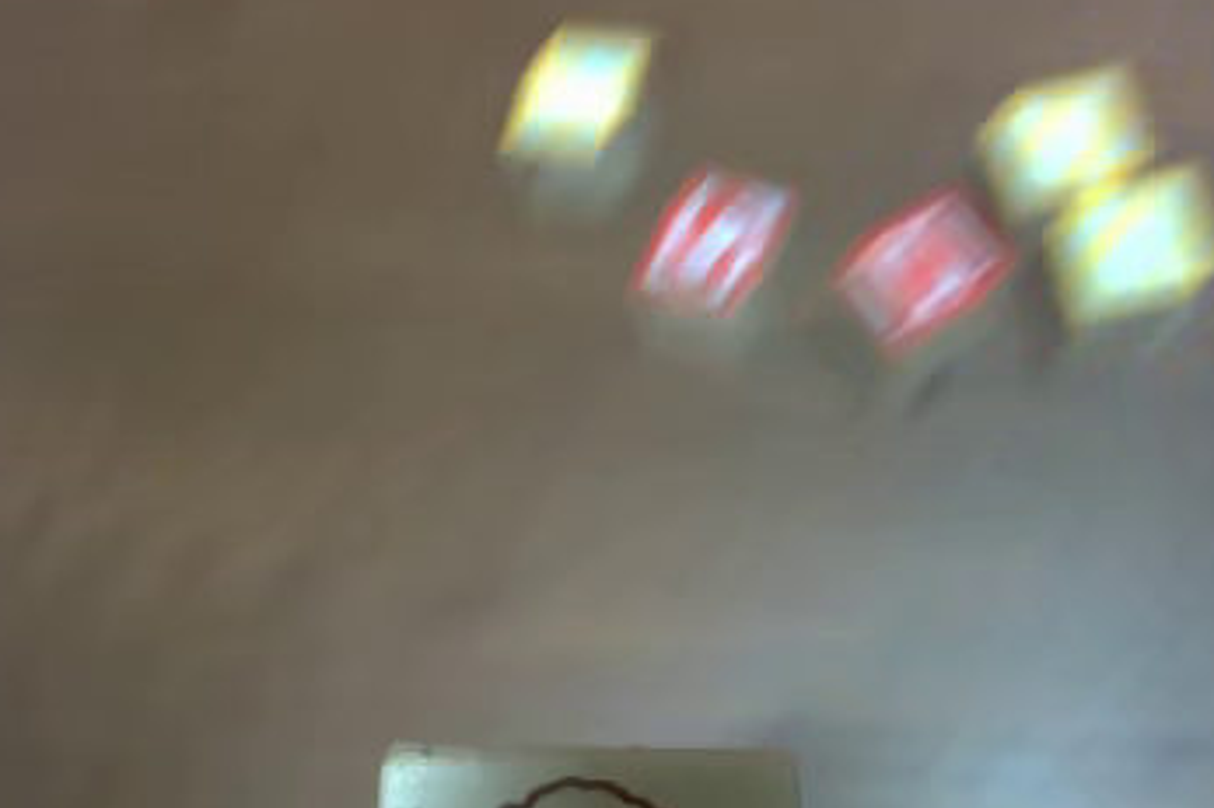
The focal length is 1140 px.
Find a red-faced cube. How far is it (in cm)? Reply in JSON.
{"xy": [925, 271], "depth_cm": 28.5}
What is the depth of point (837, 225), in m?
0.315
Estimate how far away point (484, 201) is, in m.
0.339
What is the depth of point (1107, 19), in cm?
31.8
